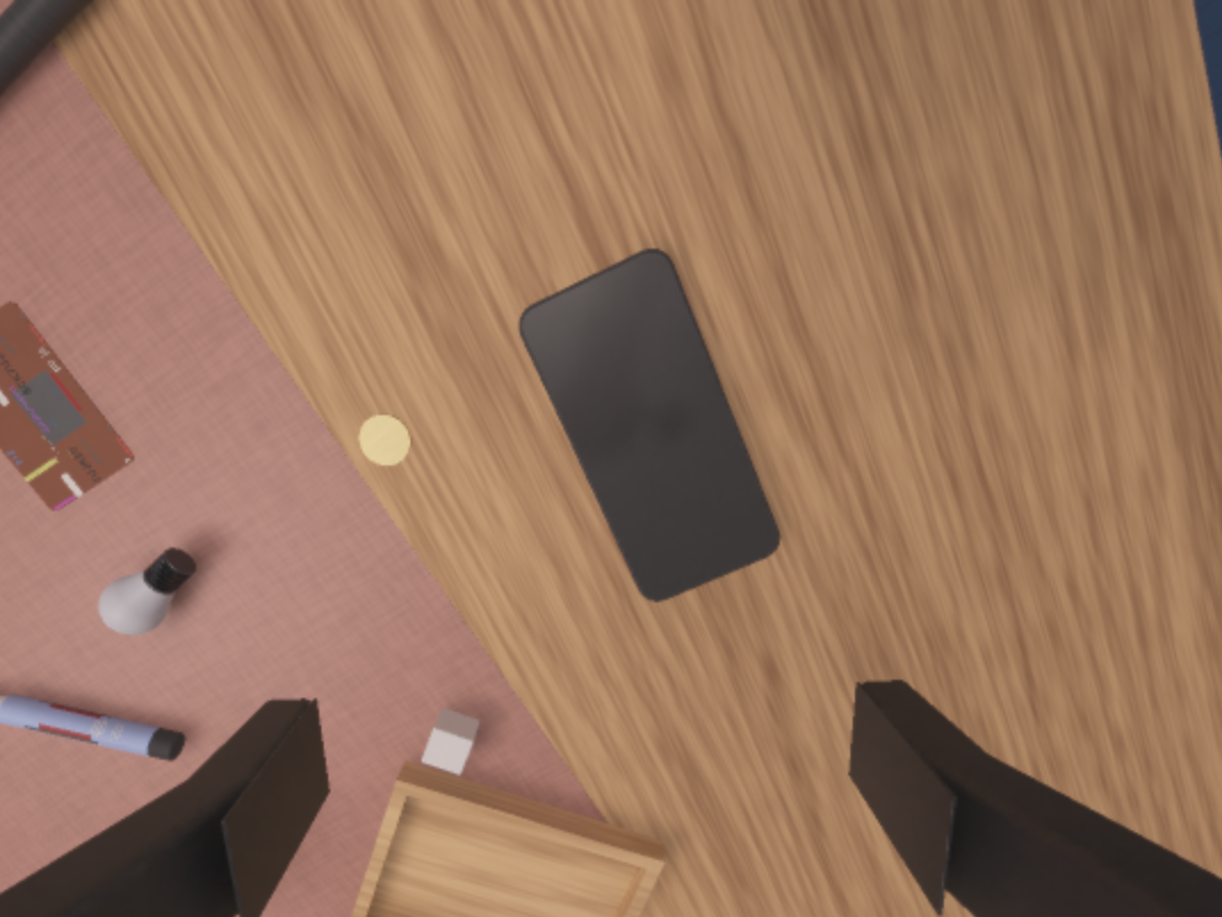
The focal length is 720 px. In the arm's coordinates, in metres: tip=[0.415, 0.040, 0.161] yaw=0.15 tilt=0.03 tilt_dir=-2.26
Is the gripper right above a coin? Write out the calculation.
Coin: pixel (384, 439)
Where the gripper would land: (592, 491)
Error right in the picture ≈ -0.100 m
Error up in the picture ≈ 0.029 m
Picture right, in the arm's axes = (cos(yaw), sin(yaw)) = (cos(0.15), sin(0.15)) = (0.989, 0.149)
Picture up, in the arm's axes = (-sin(yaw), cos(yaw)) = (-0.149, 0.989)
Move = error right · picture right + error up · picture up = -0.100 · (0.989, 0.149) + 0.029 · (-0.149, 0.989) = (-0.103, 0.014) m
New position = tip + move = (0.415, 0.040) + (-0.103, 0.014) = (0.312, 0.054) m
Length of the move = √((-0.103)² + 0.014²) = 0.104 m
Lined up (within 0.02 m)? 0.104 ≥ 0.02, so no
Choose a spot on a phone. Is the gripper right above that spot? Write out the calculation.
Phone: pixel (650, 425)
Where the gripper would land: (592, 491)
Error right in the picture ≈ 0.028 m
Error up in the picture ≈ 0.033 m
Picture right, in the arm's axes = (cos(yaw), sin(yaw)) = (cos(0.15), sin(0.15)) = (0.989, 0.149)
Picture up, in the arm's axes = (-sin(yaw), cos(yaw)) = (-0.149, 0.989)
Move = error right · picture right + error up · picture up = 0.028 · (0.989, 0.149) + 0.033 · (-0.149, 0.989) = (0.023, 0.037) m
New position = tip + move = (0.415, 0.040) + (0.023, 0.037) = (0.438, 0.077) m
Length of the move = √(0.023² + 0.037²) = 0.044 m
Lined up (within 0.02 m)? 0.044 ≥ 0.02, so no
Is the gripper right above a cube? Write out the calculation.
Cube: pixel (450, 740)
Where the gripper would land: (592, 491)
Error right in the picture ≈ -0.077 m
Error up in the picture ≈ -0.124 m
Picture right, in the arm's axes = (cos(yaw), sin(yaw)) = (cos(0.15), sin(0.15)) = (0.989, 0.149)
Picture up, in the arm's axes = (-sin(yaw), cos(yaw)) = (-0.149, 0.989)
Move = error right · picture right + error up · picture up = -0.077 · (0.989, 0.149) + (-0.124) · (-0.149, 0.989) = (-0.058, -0.134) m
New position = tip + move = (0.415, 0.040) + (-0.058, -0.134) = (0.357, -0.094) m
Length of the move = √((-0.058)² + (-0.134)²) = 0.146 m
Lined up (within 0.02 m)? 0.146 ≥ 0.02, so no
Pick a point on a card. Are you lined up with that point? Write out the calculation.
Card: pixel (33, 407)
Where the gripper would land: (592, 491)
Error right in the picture ≈ -0.267 m
Error up in the picture ≈ 0.048 m
Picture right, in the arm's axes = (cos(yaw), sin(yaw)) = (cos(0.15), sin(0.15)) = (0.989, 0.149)
Picture up, in the arm's axes = (-sin(yaw), cos(yaw)) = (-0.149, 0.989)
Move = error right · picture right + error up · picture up = -0.267 · (0.989, 0.149) + 0.048 · (-0.149, 0.989) = (-0.271, 0.008) m
New position = tip + move = (0.415, 0.040) + (-0.271, 0.008) = (0.144, 0.048) m
Length of the move = √((-0.271)² + 0.008²) = 0.271 m
Lined up (within 0.02 m)? 0.271 ≥ 0.02, so no
